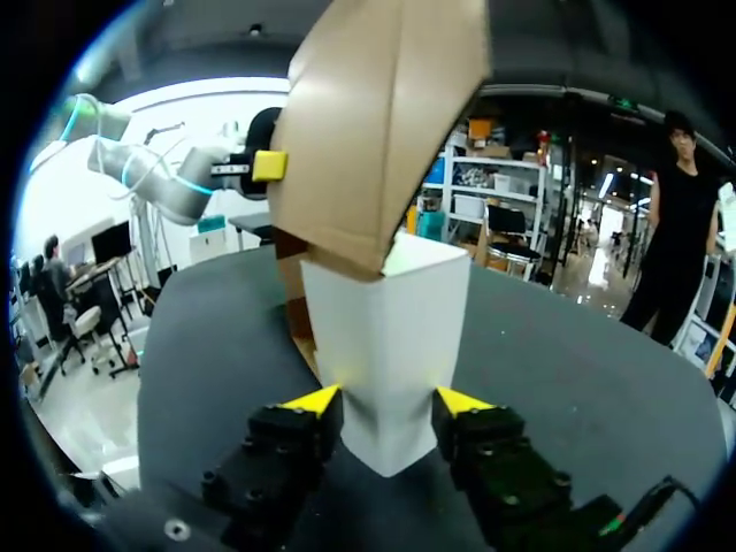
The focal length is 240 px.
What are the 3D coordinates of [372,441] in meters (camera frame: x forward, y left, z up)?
(0.108, 0.007, -0.075)

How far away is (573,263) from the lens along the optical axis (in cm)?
331.4

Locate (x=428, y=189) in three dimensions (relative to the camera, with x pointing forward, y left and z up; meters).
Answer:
(2.900, -0.570, 1.385)

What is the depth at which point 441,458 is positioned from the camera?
0.462 ft

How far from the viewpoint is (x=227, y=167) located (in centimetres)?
19.5

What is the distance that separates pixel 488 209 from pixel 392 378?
5.350 feet

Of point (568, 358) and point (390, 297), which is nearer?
point (390, 297)

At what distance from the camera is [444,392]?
0.337 ft

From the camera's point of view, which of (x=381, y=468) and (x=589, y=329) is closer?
(x=381, y=468)

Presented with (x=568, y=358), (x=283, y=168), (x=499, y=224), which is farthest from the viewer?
(x=499, y=224)

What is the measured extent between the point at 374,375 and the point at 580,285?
3710 mm

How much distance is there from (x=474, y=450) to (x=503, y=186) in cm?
266.1

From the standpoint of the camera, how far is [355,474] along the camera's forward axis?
0.13 metres

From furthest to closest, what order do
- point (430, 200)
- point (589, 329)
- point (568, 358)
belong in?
point (430, 200) → point (589, 329) → point (568, 358)

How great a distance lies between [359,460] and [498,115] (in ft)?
11.05

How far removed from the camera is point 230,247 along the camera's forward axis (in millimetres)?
2501

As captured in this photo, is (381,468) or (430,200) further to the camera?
(430,200)

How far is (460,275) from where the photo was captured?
0.09 meters

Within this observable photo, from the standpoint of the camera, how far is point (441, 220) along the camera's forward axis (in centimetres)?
275.1

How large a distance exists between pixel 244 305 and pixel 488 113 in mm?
3706

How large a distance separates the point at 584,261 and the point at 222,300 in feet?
17.17

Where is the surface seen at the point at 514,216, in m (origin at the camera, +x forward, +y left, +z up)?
(1.459, -0.915, 0.553)

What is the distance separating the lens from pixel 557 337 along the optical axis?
0.927ft
